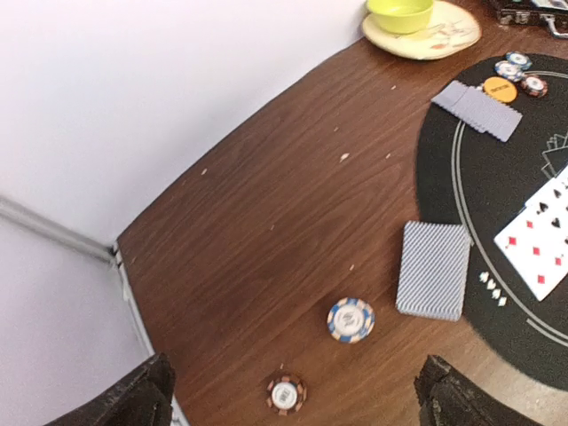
Prompt: I want to know how far the spot at pixel (137, 161) is from the camera. [m] Format: JSON
Response: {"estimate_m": 0.403}

Prompt: depth of the spot at pixel (176, 354)
[m] Format: JSON
Response: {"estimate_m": 0.340}

Prompt: Is the gap between the camera and the spot at pixel (260, 409) smaller than 0.48 m? Format: JSON
Response: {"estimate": true}

Prompt: Report the depth value at the spot at pixel (112, 46). [m] Format: JSON
Response: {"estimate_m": 0.268}

Prompt: What is the direct line distance between the spot at pixel (137, 161) and the spot at pixel (176, 354)? [m] Format: JSON
Response: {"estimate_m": 0.281}

Prompt: At what distance from the camera does the spot at pixel (249, 358) appear? [m] Format: JSON
Response: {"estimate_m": 0.308}

